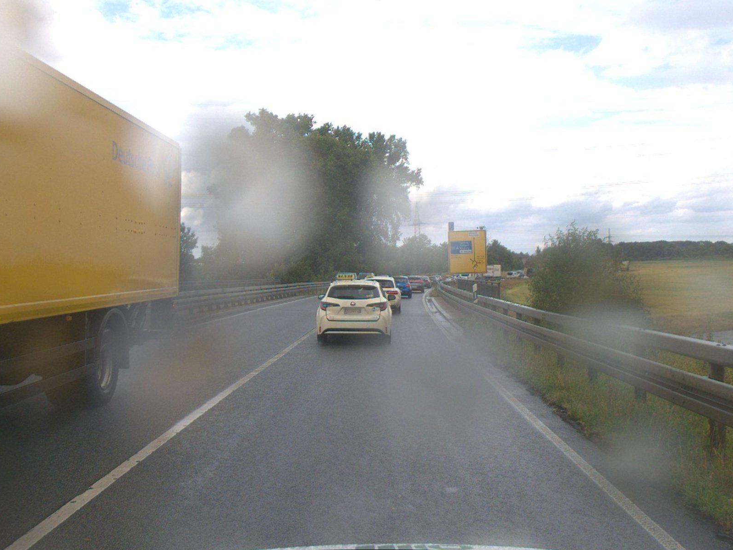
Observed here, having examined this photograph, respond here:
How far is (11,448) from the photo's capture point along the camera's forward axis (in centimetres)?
633

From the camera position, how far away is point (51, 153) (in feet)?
22.4

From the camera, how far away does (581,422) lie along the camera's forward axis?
786 centimetres

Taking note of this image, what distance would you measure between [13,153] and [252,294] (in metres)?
30.4

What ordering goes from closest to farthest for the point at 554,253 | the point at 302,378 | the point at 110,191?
the point at 110,191 < the point at 302,378 < the point at 554,253

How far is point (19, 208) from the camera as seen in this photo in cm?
618

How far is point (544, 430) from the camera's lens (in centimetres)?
768

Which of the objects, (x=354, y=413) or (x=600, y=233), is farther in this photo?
(x=600, y=233)

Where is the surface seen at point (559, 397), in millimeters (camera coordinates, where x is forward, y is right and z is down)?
(9376, 2452, 1482)

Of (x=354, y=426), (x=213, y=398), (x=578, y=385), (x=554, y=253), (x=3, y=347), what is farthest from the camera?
(x=554, y=253)

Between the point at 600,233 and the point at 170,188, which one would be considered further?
the point at 600,233

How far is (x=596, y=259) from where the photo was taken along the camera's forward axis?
804 inches

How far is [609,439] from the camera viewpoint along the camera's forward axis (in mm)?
6858

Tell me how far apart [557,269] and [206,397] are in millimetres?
13234

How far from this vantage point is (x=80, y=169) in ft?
24.9

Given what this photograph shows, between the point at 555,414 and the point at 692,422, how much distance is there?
1576mm

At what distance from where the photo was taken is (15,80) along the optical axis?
20.3ft

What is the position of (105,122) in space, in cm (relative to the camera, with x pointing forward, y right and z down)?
(813, -286, -159)

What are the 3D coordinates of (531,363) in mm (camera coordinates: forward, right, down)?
(12473, 2786, 1431)

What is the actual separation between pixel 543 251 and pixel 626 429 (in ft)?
45.7

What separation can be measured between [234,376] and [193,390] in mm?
1433

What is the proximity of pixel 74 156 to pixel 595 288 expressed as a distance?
16669 millimetres

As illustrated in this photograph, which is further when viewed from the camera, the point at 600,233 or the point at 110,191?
the point at 600,233
